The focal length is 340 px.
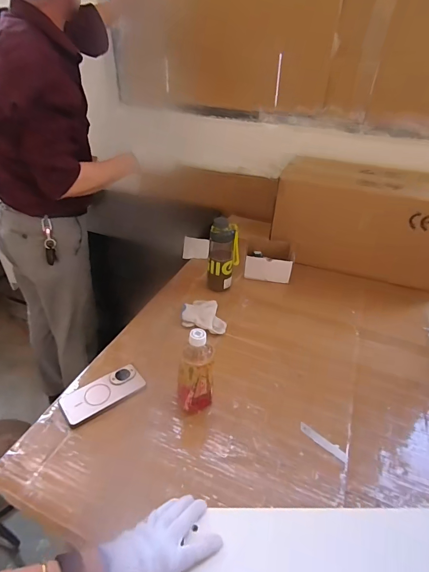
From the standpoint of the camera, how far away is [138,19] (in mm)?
1436

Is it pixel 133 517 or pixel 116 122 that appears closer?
pixel 133 517

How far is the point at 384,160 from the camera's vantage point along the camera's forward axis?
1.371 m

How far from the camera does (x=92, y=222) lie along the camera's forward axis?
178.0 centimetres

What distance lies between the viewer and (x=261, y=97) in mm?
1398

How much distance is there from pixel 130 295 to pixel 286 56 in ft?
4.012

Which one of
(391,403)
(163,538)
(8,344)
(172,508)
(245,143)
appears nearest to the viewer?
(163,538)

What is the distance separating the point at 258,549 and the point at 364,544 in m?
0.156

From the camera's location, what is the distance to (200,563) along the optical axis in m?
0.467

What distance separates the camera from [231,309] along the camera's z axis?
97.6 centimetres

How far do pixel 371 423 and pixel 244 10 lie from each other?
57.86 inches

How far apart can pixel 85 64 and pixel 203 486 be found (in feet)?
5.419

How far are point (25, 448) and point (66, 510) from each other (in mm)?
144

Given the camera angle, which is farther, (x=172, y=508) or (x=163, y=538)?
(x=172, y=508)

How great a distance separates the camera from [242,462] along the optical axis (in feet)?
1.980

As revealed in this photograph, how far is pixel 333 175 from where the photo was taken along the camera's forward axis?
3.735 ft

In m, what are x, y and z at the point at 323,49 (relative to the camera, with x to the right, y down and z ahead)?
(0.395, -0.854, 1.224)

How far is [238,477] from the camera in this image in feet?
1.905

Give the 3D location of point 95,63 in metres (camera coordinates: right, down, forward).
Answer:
(-0.519, -0.975, 1.480)

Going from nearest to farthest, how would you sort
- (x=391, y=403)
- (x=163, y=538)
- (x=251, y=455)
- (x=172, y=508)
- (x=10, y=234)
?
(x=163, y=538), (x=172, y=508), (x=251, y=455), (x=391, y=403), (x=10, y=234)

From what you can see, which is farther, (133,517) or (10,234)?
(10,234)

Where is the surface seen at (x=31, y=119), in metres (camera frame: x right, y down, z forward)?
(-0.427, -0.388, 0.788)

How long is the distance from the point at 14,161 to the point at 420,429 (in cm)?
118.2
